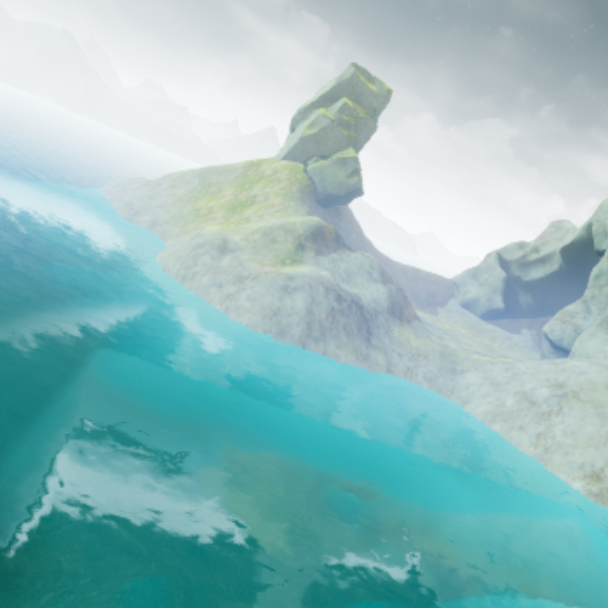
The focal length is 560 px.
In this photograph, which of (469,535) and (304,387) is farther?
(304,387)

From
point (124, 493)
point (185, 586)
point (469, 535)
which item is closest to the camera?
point (185, 586)

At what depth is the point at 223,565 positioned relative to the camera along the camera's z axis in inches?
1060

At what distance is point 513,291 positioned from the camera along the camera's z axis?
6902cm

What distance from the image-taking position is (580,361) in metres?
45.9

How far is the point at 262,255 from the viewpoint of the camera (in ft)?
152

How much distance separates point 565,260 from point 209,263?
4321cm

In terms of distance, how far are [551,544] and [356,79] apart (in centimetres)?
5666

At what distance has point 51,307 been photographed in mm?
40390

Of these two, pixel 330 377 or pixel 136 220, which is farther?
pixel 136 220

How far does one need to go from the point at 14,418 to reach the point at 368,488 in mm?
20872

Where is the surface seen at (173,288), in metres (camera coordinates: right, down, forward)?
(-10.07, -1.04, 43.35)

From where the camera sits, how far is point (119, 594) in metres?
18.1

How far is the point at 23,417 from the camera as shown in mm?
31460

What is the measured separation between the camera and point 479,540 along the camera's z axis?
30.0m

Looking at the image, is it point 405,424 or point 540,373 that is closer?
point 405,424

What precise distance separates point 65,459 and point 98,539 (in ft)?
27.1

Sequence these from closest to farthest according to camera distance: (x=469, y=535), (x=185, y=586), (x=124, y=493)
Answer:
(x=185, y=586) < (x=124, y=493) < (x=469, y=535)

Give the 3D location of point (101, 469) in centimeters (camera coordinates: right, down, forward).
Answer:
(-1087, 900, 2944)

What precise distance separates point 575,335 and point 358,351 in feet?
80.2

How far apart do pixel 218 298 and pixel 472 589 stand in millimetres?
25548

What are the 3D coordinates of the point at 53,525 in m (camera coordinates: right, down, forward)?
(-10.72, 9.53, 23.20)

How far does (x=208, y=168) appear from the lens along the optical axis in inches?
2710
